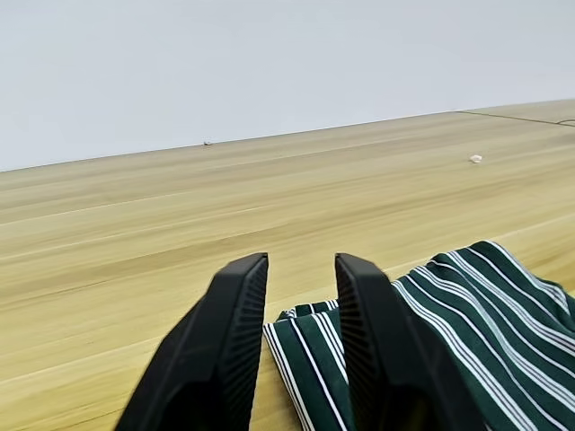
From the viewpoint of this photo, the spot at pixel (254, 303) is 75 mm away.
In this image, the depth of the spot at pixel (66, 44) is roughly 495 mm.
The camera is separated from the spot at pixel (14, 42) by 467 mm.
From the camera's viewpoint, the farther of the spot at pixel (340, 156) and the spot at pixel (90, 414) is the spot at pixel (340, 156).
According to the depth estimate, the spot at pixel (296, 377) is 157 mm from the camera.
